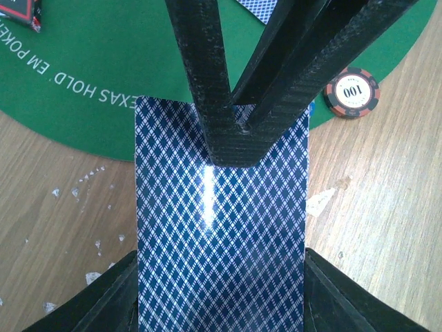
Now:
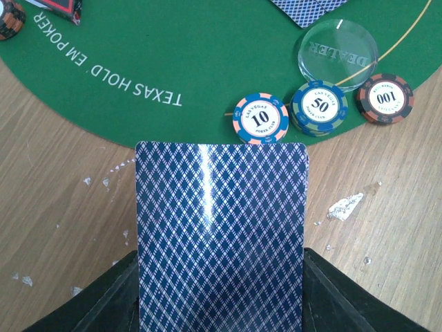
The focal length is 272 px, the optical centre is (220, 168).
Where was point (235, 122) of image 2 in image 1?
hidden
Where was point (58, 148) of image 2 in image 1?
[24, 160]
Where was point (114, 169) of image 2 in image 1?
[83, 179]
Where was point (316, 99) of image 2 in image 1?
hidden
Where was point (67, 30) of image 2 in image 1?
[27, 37]
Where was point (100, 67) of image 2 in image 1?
[63, 74]
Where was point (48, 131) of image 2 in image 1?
[13, 143]
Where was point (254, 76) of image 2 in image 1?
hidden
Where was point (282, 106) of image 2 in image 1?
hidden
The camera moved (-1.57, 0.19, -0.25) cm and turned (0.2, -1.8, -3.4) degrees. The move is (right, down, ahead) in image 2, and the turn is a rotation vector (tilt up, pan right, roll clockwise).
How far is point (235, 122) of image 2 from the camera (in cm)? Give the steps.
In image 1: hidden, so can't triangulate
Depth by eye ≈ 19.5 cm
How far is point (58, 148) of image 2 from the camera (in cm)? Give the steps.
In image 1: (24, 160)
Lens distortion: small
Without the rotation = (24, 160) rotated by (-0.2, 1.8, 3.4) degrees = (37, 150)
Shift in x = 37 − 58 = -21 px
Pixels from centre = 37 − 220 = -183 px
Depth = (focal length × move right − pixels from centre × move ahead) / shift = (272 × (-1.57) − (-183) × (-0.25)) / (-21) = (-427.04 − 45.75) / (-21) = -472.79 / (-21) = 22.5 cm
